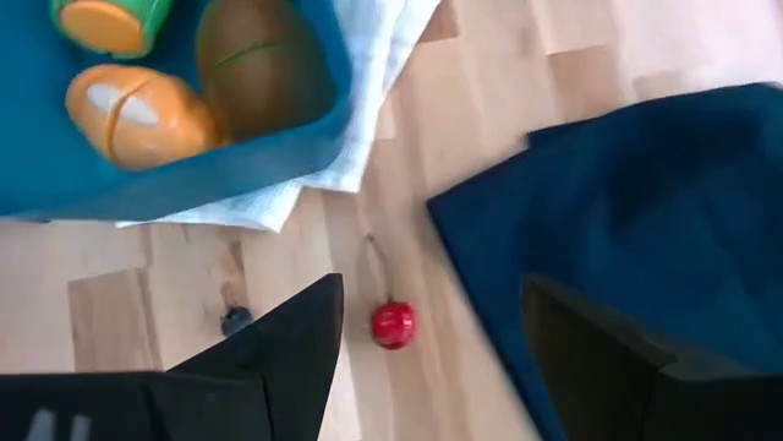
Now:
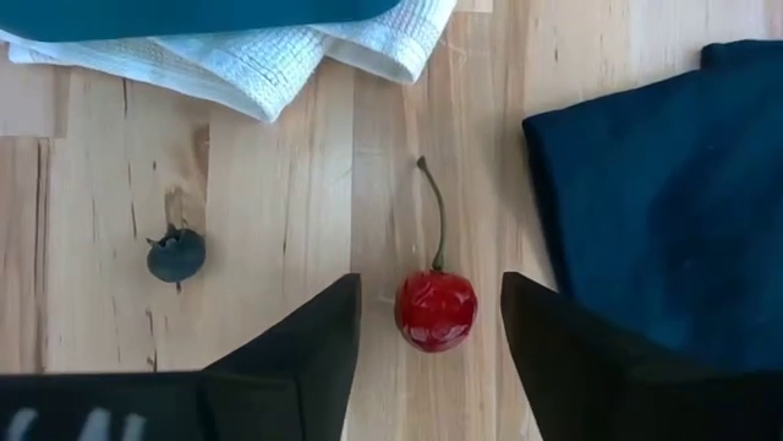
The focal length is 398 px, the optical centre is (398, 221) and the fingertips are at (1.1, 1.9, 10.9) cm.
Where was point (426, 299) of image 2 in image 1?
[387, 320]
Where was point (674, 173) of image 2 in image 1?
[519, 217]
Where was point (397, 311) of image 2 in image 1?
[370, 330]
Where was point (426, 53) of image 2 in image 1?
[358, 177]
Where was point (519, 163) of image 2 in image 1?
[429, 227]
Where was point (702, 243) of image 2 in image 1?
[545, 257]
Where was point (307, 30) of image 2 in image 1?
[288, 181]
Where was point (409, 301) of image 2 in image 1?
[377, 323]
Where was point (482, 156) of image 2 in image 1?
[406, 227]
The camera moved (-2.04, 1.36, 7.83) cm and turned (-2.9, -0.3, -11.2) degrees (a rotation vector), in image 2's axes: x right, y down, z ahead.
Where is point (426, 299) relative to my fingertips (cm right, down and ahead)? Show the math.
Same point in image 1: (387, 320)
Lens distortion: small
Corrected for the turn = (387, 320) rotated by (2.9, 0.3, 11.2) degrees = (372, 295)
Disparity in x = 372 - 426 = -54 px
Pixels from centre = 372 - 398 = -26 px
Depth = (focal length · move right - pixels from centre · move ahead) / disparity = (398 · (-2.04) - (-26) · 7.83) / (-54) = (-811.92 - (-203.58)) / (-54) = -608.34 / (-54) = 11.3 cm
Right of the camera = (x - centre x) · depth / focal length = (426 - 398) · 11.3 / 398 = 0.8 cm
Down from the camera = (y - centre y) · depth / focal length = (299 - 221) · 11.3 / 398 = 2.2 cm
Offset = (right, down, depth) - fingertips = (0.8, 2.2, 11.3) - (1.1, 1.9, 10.9) = (-0.3, 0.3, 0.4) cm
Between the fingers? yes
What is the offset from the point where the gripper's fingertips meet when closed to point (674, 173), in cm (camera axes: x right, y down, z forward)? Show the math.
Same point in image 1: (519, 217)
Lens distortion: small
Corrected for the turn = (519, 217) rotated by (2.9, 0.3, 11.2) degrees = (522, 221)
Disparity in x = 522 - 674 = -152 px
Pixels from centre = 522 - 398 = 124 px
Depth = (focal length · move right - pixels from centre · move ahead) / disparity = (398 · (-2.04) - 124 · 7.83) / (-152) = (-811.92 - 970.92) / (-152) = -1782.84 / (-152) = 11.7 cm
Right of the camera = (x - centre x) · depth / focal length = (674 - 398) · 11.7 / 398 = 8.1 cm
Down from the camera = (y - centre y) · depth / focal length = (173 - 221) · 11.7 / 398 = -1.4 cm
Offset = (right, down, depth) - fingertips = (8.1, -1.4, 11.7) - (1.1, 1.9, 10.9) = (7.0, -3.3, 0.8) cm
Between the fingers? no
